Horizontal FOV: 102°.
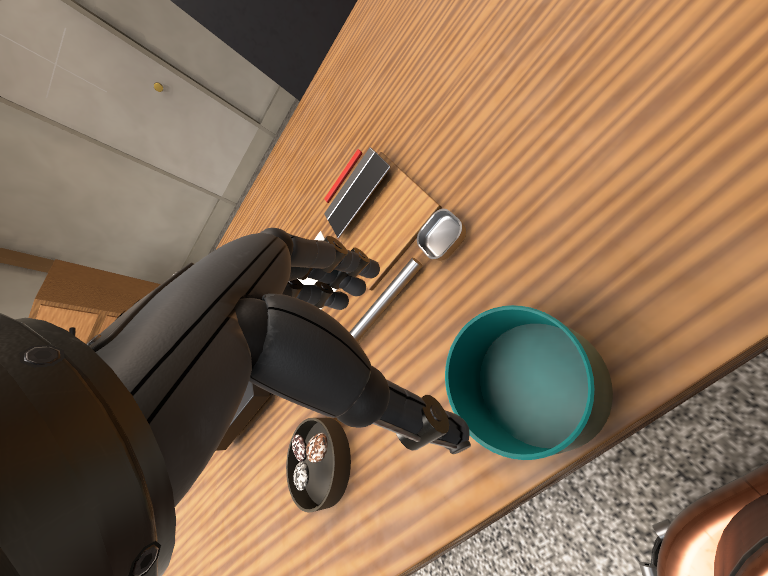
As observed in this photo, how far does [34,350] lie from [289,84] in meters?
3.005

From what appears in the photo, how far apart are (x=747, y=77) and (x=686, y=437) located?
0.831m

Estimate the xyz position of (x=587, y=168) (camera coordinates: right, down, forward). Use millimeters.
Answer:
(175, -103, 267)

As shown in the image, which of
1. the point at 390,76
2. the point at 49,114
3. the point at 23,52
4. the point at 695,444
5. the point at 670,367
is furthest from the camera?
the point at 49,114

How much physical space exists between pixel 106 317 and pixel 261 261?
10.975 ft

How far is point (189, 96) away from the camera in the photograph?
2.994m

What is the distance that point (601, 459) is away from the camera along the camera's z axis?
0.807 metres

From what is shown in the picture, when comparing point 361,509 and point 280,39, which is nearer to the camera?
point 361,509

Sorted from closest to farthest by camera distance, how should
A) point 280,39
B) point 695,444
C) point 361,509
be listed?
point 361,509, point 695,444, point 280,39

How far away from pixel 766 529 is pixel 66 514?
635 mm

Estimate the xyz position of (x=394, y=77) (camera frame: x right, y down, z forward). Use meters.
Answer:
(0.018, -0.359, 0.531)

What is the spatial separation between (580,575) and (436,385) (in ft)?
2.909

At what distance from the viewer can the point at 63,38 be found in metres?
2.465

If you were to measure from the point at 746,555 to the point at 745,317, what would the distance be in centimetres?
36.9

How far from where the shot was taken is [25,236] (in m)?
3.263

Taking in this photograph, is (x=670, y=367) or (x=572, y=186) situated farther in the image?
(x=572, y=186)

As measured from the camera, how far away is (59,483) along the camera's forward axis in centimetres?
3.3

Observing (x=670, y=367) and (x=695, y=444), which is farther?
(x=695, y=444)

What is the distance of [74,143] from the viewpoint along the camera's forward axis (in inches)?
116.04

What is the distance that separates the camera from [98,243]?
357.6 centimetres

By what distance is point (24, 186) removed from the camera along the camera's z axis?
300.5cm

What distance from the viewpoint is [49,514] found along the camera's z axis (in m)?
0.031

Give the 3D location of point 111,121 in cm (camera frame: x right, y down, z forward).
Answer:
(-253.1, -154.6, 289.0)
